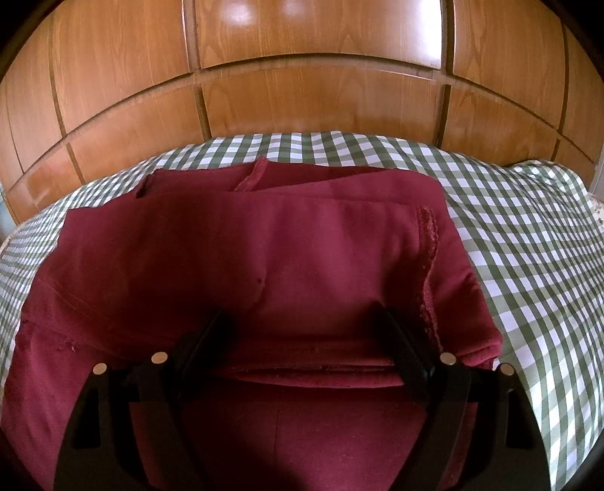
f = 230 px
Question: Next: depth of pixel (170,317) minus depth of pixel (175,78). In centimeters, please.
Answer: -15.7 cm

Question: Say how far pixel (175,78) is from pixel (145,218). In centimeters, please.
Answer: 30.1 cm

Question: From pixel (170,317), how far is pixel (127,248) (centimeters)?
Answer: 6.5 cm

